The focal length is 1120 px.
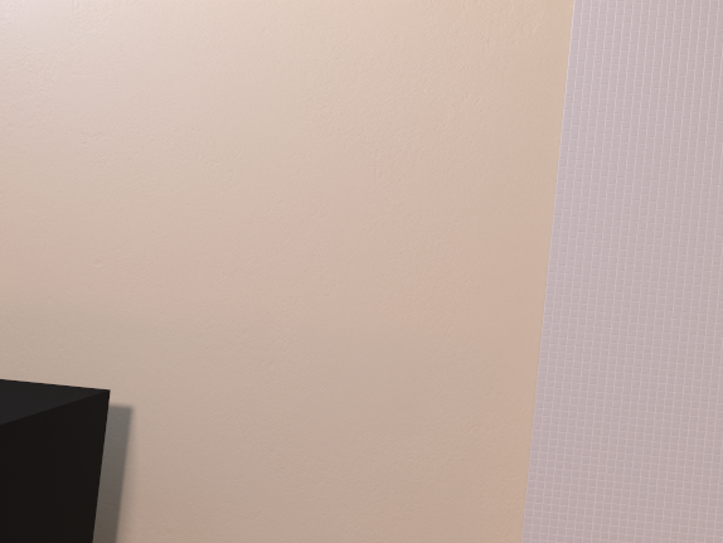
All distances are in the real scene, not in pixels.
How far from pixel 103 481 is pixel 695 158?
170 centimetres

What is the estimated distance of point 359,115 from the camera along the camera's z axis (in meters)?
2.87

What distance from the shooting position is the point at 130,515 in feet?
9.26

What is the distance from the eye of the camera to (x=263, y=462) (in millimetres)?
2827

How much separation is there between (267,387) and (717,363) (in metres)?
1.11

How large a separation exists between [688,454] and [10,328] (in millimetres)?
1732

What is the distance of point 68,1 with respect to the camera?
2886 mm

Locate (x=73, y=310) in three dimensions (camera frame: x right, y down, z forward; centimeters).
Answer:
(-74, 10, 283)

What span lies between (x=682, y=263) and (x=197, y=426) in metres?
1.28

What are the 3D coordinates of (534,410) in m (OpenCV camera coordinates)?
(0.43, 0.34, 2.83)

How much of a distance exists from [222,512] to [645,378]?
111cm

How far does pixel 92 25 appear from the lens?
9.45ft

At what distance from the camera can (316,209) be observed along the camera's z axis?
2850 mm

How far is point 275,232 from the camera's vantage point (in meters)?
2.84

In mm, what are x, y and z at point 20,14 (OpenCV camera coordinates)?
(-901, -682, 2882)

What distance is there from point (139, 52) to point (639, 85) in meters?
1.28

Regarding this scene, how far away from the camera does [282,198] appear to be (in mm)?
2852

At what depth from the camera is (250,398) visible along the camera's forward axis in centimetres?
283
